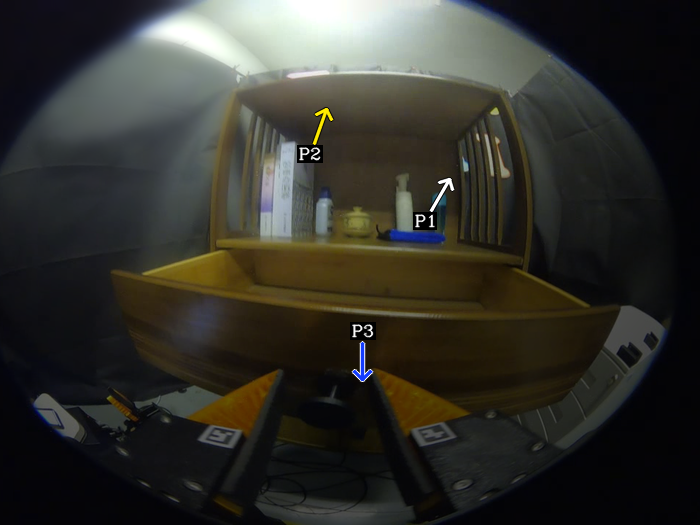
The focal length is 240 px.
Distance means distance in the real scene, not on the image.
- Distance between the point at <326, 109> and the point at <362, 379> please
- 0.615m
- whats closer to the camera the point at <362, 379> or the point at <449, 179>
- The point at <362, 379>
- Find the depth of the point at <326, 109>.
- 0.466m
